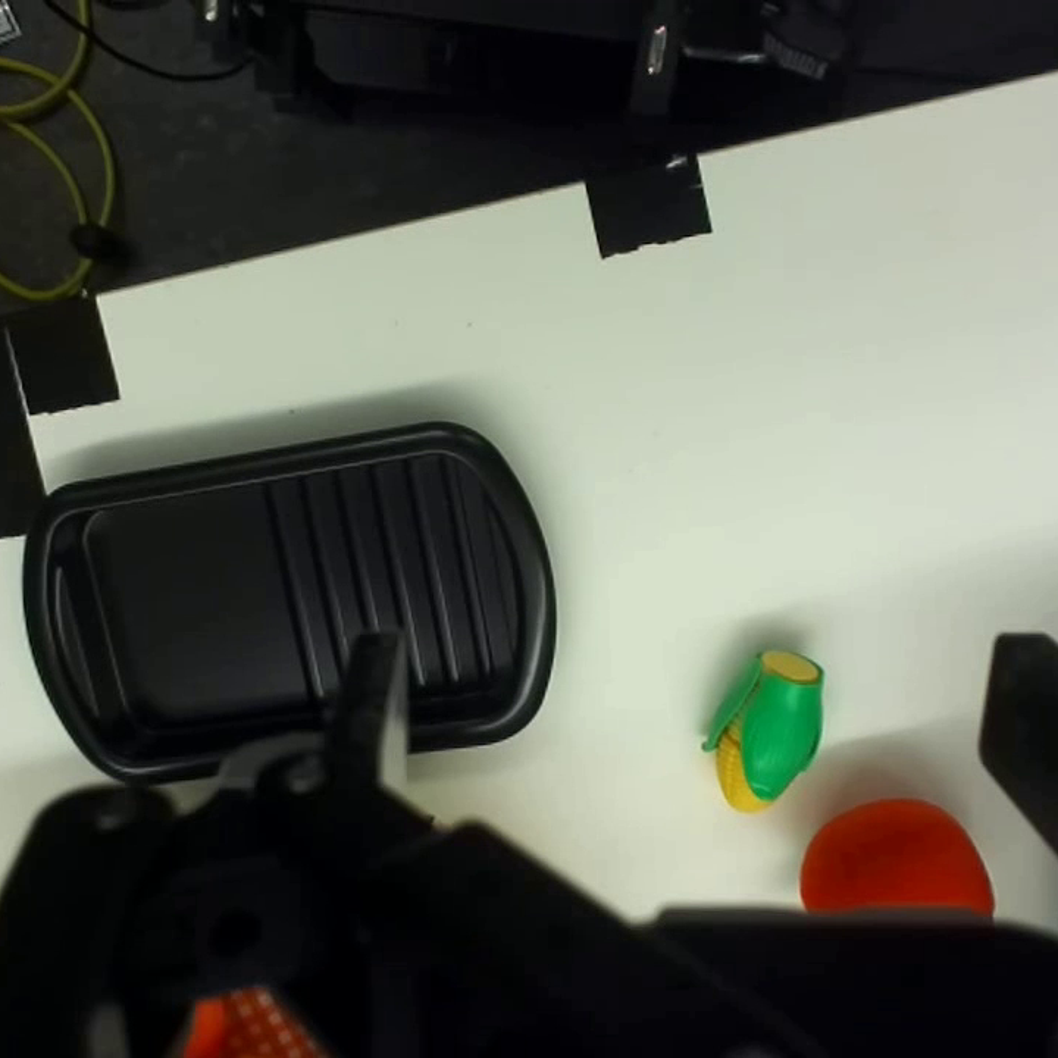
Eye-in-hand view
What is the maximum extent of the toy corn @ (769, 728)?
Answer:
2.8 inches
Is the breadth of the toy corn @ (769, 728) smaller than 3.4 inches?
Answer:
yes
